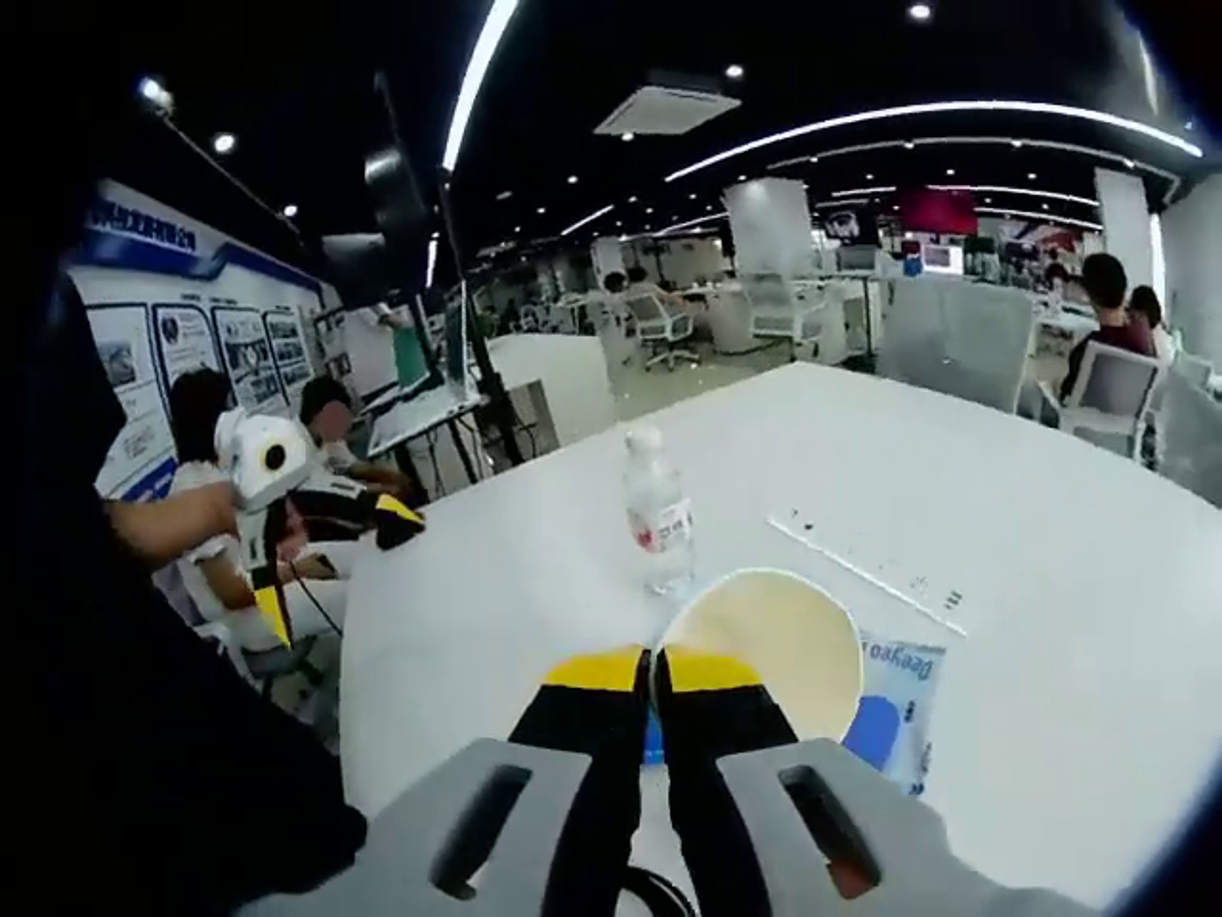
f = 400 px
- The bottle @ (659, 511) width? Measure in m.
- About 0.058 m.
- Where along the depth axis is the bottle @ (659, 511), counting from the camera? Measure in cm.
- About 36.4 cm.
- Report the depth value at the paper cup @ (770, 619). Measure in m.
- About 0.124 m.
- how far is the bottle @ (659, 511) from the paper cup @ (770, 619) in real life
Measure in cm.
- About 24.2 cm.
